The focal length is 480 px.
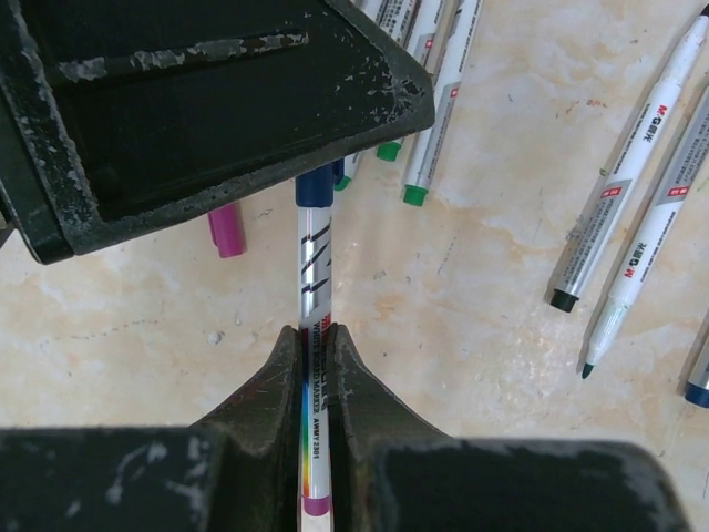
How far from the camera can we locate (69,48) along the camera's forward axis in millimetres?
70

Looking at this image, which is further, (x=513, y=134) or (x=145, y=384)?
(x=145, y=384)

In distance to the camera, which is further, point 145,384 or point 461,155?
point 145,384

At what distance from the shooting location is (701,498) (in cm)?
20.9

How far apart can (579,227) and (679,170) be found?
4.2cm

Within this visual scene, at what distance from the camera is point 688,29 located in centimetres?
20.2

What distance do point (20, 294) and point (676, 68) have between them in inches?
12.67

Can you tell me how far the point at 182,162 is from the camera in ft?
0.276

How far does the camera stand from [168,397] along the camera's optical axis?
0.771ft

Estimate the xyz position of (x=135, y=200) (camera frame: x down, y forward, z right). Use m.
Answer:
(-0.011, 0.080, -0.038)

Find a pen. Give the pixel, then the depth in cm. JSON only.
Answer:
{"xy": [312, 266], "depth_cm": 13.7}

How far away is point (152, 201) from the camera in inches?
3.18

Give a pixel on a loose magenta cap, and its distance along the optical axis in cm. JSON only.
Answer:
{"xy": [224, 231], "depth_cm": 21.9}

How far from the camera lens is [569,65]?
207 mm

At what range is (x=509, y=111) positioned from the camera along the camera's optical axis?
0.692 ft

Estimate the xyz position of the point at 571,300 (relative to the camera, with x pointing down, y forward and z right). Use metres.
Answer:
(0.015, 0.203, 0.090)

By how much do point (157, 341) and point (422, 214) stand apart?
0.144 m

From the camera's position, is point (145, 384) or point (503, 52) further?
point (145, 384)

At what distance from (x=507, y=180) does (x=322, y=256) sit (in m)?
0.112
